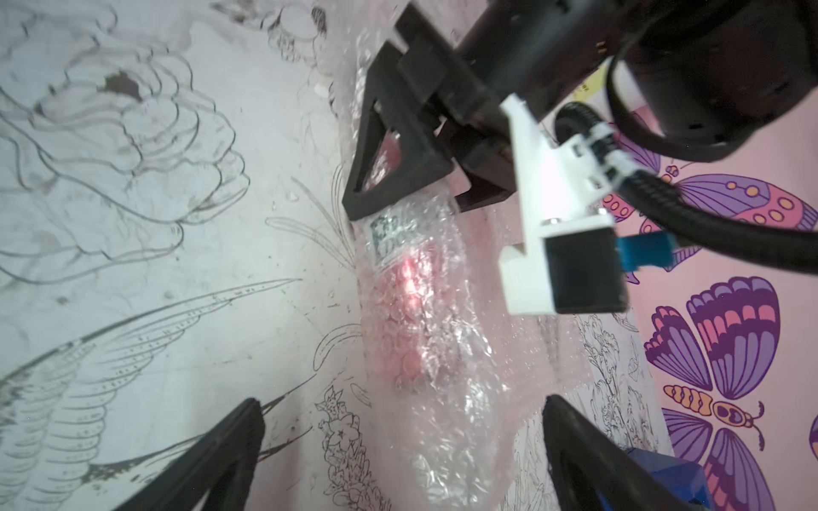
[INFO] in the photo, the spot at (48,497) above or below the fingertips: below
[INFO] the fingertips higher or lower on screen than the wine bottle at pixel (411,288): lower
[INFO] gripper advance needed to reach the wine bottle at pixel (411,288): 2.9 in
